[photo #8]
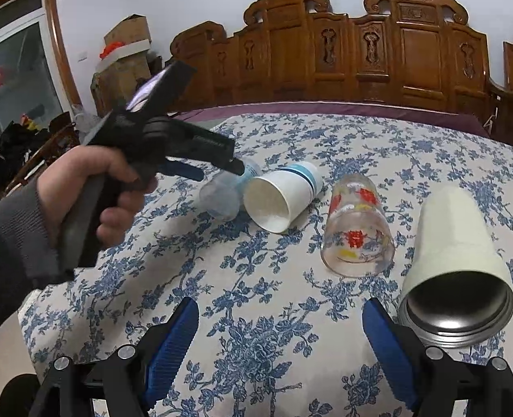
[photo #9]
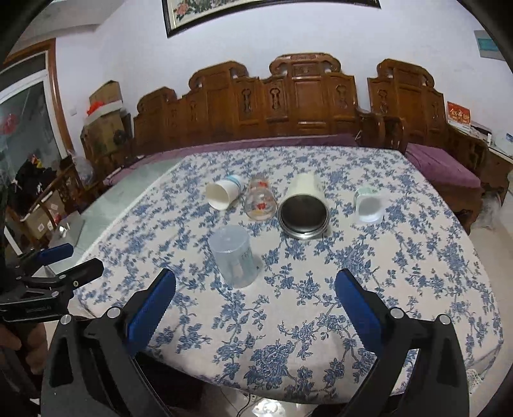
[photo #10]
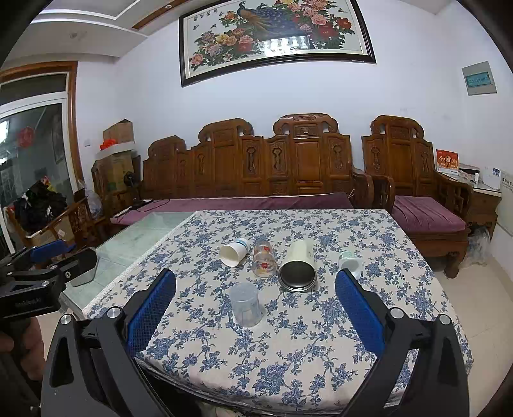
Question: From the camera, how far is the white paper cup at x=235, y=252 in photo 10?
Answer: 55.8 centimetres

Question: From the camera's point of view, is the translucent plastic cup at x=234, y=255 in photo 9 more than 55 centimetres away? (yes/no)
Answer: no

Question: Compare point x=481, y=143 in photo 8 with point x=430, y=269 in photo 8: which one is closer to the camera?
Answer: point x=430, y=269 in photo 8

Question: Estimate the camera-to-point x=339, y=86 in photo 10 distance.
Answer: 124.9 centimetres

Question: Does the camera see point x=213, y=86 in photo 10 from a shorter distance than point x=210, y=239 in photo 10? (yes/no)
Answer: no

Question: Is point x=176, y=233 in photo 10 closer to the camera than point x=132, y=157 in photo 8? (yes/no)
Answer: no

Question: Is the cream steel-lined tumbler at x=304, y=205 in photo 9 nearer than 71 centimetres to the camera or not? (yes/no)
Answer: yes

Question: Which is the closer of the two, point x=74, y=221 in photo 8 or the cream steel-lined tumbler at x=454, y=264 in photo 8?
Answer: the cream steel-lined tumbler at x=454, y=264 in photo 8

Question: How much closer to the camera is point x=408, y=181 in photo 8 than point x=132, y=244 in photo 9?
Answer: 9.3 centimetres

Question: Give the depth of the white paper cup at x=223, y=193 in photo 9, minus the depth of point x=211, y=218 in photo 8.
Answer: 10.3 centimetres

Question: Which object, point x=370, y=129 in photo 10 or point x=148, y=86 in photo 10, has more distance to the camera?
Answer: point x=148, y=86 in photo 10

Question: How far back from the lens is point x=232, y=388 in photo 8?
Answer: 16.0 centimetres

